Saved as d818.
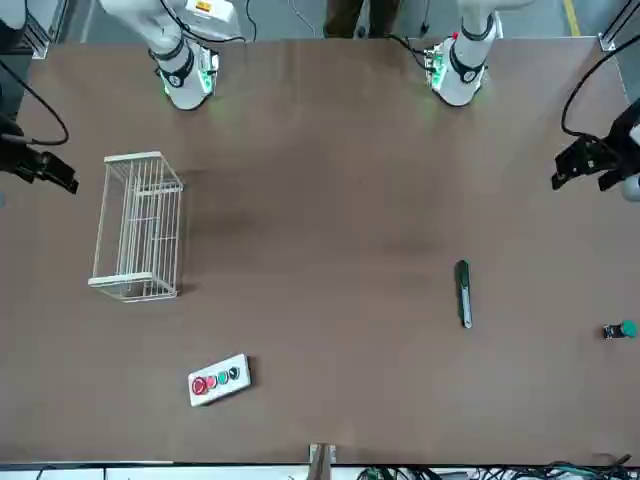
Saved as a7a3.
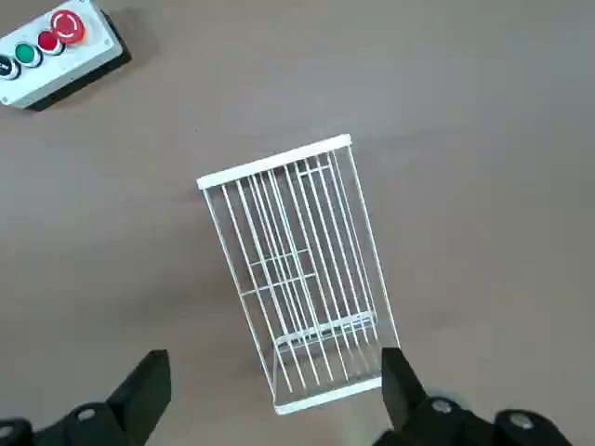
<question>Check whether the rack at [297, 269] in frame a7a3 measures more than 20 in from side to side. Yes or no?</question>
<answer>No</answer>
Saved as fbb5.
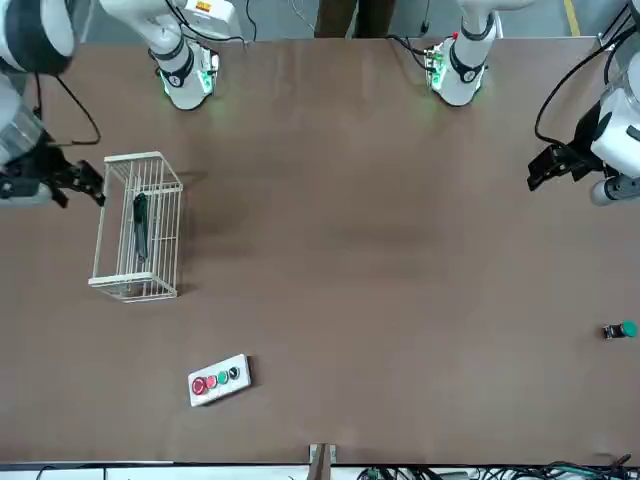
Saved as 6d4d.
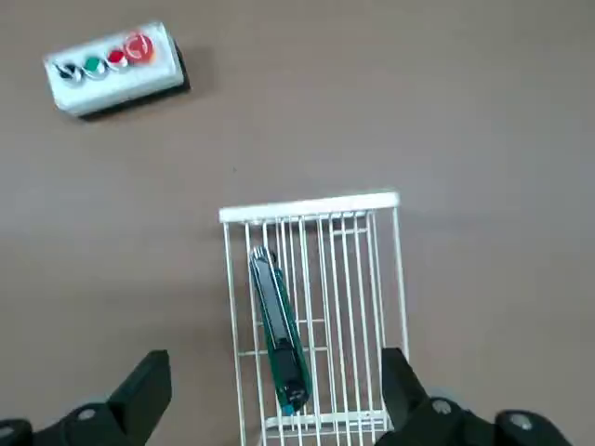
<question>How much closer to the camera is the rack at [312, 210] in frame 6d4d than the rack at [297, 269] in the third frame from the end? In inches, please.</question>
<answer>9 in</answer>
